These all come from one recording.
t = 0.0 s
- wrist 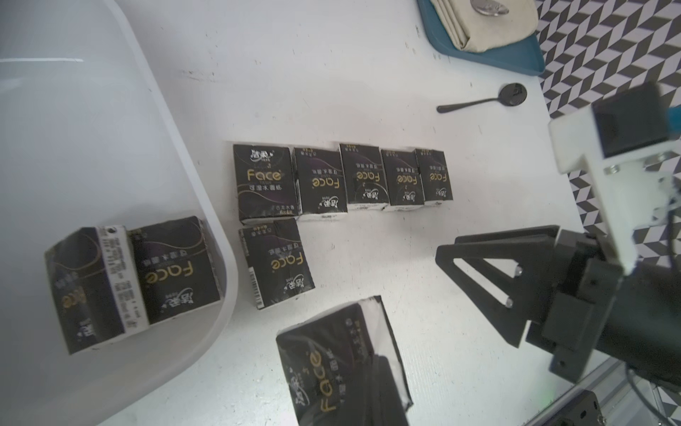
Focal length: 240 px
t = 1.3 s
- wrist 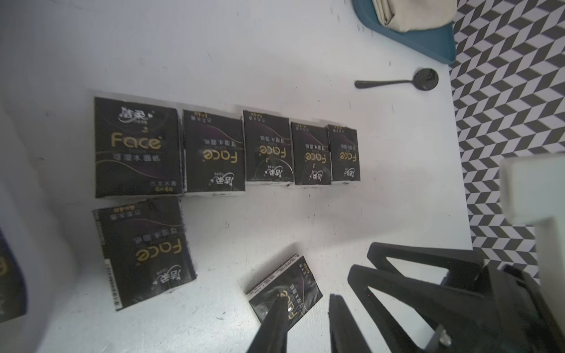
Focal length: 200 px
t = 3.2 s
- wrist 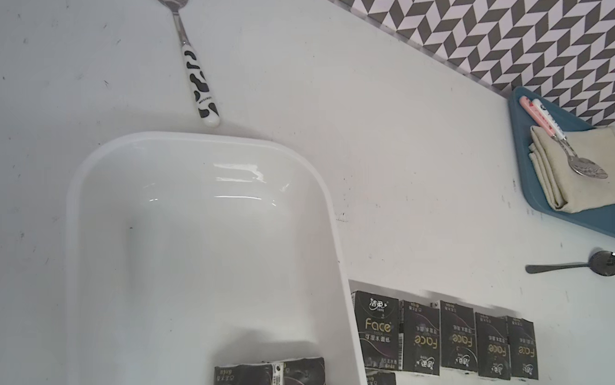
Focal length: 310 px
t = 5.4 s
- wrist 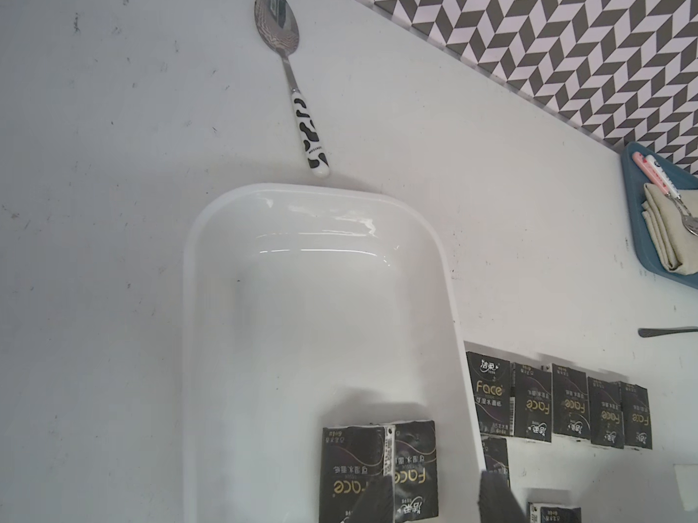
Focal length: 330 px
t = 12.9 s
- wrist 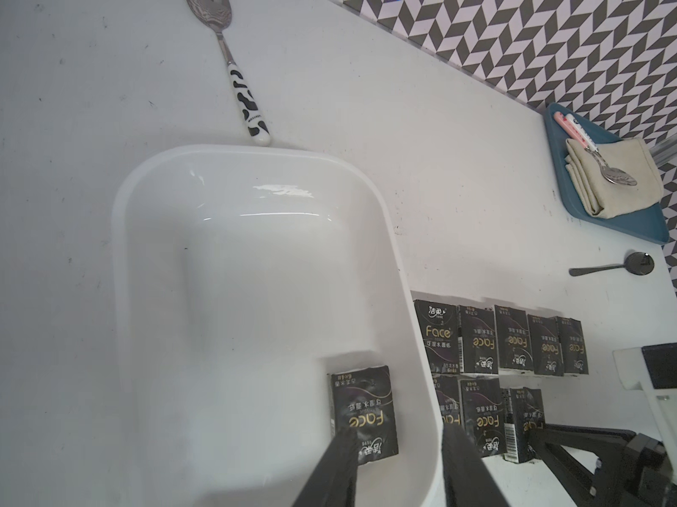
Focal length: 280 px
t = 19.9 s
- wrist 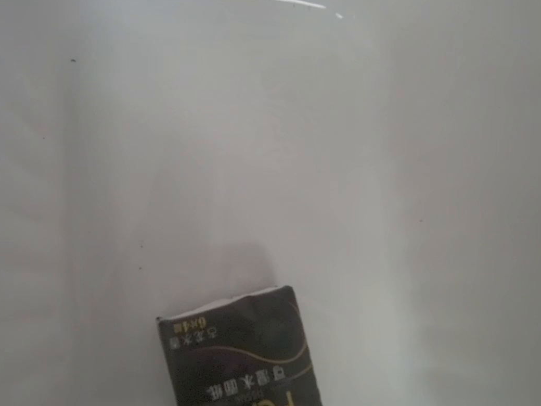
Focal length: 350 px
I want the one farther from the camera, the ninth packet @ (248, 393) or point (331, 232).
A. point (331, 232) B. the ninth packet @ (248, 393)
A. point (331, 232)
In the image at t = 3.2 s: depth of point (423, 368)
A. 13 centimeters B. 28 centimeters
B. 28 centimeters
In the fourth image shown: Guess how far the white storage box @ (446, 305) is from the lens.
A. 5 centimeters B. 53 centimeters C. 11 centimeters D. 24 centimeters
D. 24 centimeters
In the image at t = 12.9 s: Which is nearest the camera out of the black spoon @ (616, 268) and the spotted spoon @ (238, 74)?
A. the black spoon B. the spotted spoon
B. the spotted spoon
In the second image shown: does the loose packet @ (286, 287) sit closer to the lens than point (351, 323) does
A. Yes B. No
B. No
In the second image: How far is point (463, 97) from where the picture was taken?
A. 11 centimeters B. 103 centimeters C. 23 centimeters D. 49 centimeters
D. 49 centimeters
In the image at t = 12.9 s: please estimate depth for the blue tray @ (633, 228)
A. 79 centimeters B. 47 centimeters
B. 47 centimeters
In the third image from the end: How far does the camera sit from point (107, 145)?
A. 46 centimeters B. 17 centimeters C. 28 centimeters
C. 28 centimeters
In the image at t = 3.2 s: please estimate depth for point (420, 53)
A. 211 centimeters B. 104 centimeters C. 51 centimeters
C. 51 centimeters
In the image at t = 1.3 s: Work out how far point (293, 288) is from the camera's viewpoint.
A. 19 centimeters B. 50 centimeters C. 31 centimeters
A. 19 centimeters
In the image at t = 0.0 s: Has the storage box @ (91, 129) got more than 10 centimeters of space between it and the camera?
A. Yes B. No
A. Yes
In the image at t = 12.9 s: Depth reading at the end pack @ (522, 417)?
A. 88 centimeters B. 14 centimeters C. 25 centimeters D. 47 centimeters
C. 25 centimeters
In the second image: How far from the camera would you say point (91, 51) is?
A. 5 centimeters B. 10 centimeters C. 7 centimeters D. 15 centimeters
D. 15 centimeters
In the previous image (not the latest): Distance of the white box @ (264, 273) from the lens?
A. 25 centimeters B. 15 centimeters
A. 25 centimeters
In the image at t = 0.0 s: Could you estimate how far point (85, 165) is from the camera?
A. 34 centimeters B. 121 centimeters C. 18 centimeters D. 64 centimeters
C. 18 centimeters
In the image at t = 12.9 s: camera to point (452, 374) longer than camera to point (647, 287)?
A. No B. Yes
A. No
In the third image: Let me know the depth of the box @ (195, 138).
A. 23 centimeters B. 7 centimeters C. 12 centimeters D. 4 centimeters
A. 23 centimeters
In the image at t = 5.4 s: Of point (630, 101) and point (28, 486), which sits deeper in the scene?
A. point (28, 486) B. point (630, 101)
B. point (630, 101)
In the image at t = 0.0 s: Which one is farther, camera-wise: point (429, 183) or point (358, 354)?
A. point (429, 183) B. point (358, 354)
A. point (429, 183)
